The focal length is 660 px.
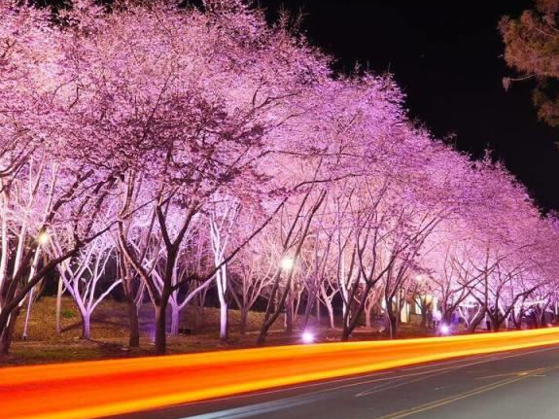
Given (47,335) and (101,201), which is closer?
(101,201)

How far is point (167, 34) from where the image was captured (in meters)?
19.7

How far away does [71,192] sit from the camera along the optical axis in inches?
680

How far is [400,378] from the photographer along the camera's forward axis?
57.4 feet

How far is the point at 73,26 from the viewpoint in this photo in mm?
18535

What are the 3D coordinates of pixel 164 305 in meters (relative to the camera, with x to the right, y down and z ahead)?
(-4.02, 3.36, 23.24)

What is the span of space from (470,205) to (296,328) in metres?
20.4

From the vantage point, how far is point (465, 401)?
1246 centimetres

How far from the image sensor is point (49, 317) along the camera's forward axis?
145 feet

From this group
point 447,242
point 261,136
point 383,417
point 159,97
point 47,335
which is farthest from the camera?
point 447,242

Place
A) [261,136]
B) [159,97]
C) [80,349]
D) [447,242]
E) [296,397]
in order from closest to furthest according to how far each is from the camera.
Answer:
[296,397], [159,97], [261,136], [80,349], [447,242]

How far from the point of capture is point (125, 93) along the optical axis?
17.4 m

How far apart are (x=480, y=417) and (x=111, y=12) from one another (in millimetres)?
15060

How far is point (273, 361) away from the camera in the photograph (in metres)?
16.4

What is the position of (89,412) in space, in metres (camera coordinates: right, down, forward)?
(-3.06, 3.27, 10.73)

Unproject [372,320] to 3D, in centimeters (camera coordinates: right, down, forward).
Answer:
(1058, 1257, 7624)

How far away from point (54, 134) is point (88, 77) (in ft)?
6.75

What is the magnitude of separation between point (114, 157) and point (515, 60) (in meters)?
9.81

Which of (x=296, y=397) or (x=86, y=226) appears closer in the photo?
(x=296, y=397)

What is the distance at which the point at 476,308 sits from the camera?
77992 mm

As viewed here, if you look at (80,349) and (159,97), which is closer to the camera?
(159,97)

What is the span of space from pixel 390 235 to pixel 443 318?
52.8 ft

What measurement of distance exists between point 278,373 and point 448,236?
31821mm
